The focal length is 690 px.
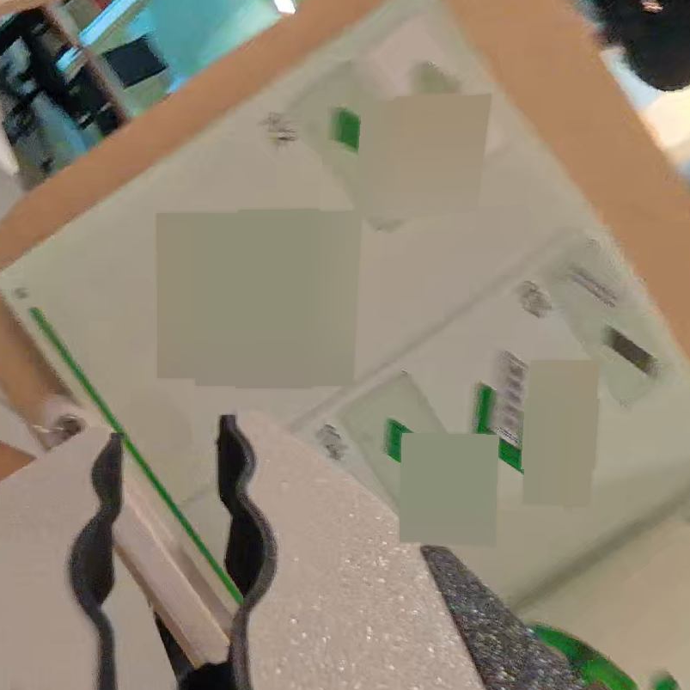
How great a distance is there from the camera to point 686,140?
2.858 metres

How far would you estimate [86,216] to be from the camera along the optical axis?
22.9cm

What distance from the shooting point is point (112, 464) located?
0.370 feet

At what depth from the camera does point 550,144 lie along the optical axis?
27.5cm

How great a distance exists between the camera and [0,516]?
0.288 ft

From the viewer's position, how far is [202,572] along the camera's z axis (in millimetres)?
219

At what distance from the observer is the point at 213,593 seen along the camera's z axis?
0.218 meters

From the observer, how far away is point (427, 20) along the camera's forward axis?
27.1cm
